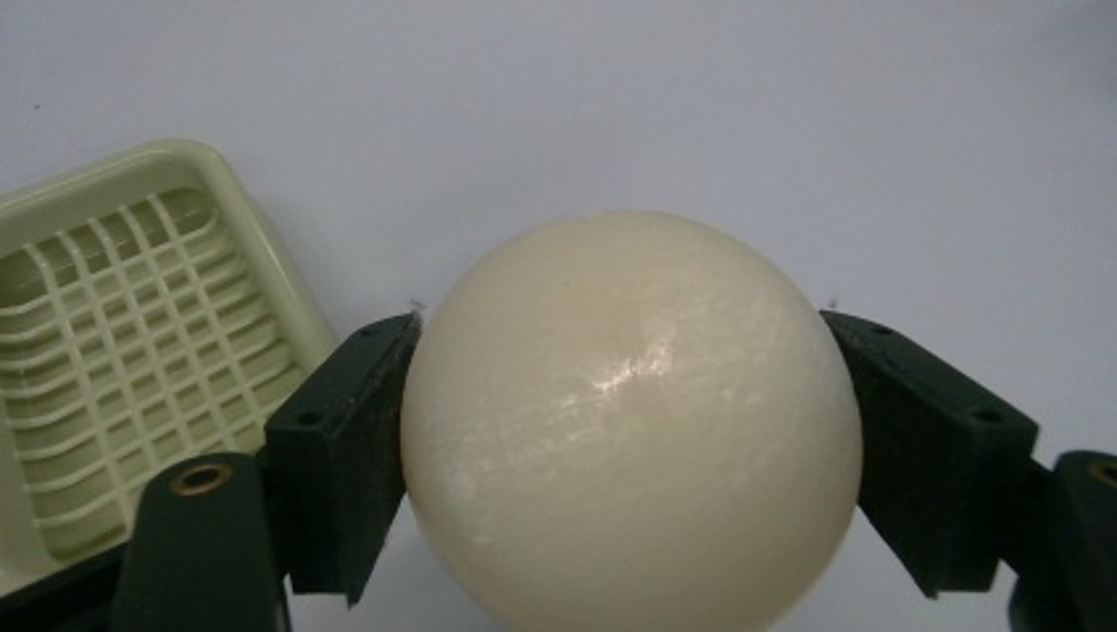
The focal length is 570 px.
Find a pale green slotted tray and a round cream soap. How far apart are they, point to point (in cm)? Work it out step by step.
Pale green slotted tray: at (164, 333), depth ≈ 16.3 cm
Round cream soap: at (633, 425), depth ≈ 6.9 cm
Offset in the image plane ≈ 12.2 cm
Depth offset = 16.3 − 6.9 = 9.4 cm
Straight-line distance = √(offset in the image plane² + depth offset²) = √(12.2² + 9.4²) = 15.4 cm
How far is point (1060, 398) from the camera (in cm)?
18.2
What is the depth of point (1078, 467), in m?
0.06
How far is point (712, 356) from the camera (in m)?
0.07
